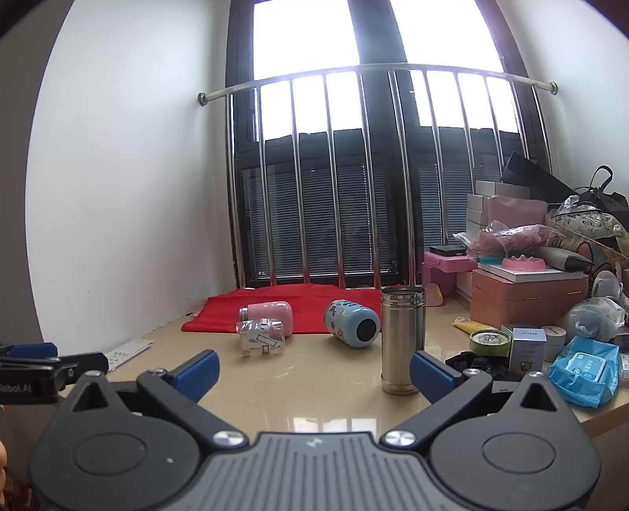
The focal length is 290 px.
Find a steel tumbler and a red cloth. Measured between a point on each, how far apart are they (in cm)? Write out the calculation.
Steel tumbler: at (403, 302), depth ≈ 37.3 cm
Red cloth: at (309, 300), depth ≈ 85.0 cm
Offset in the image plane ≈ 13.4 cm
Depth offset = 85.0 - 37.3 = 47.7 cm
Total distance = sqrt(offset in the image plane^2 + depth offset^2) = sqrt(13.4^2 + 47.7^2) = 49.5 cm
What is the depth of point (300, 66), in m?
1.06
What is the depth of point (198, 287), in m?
1.05
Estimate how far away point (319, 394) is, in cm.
41.5
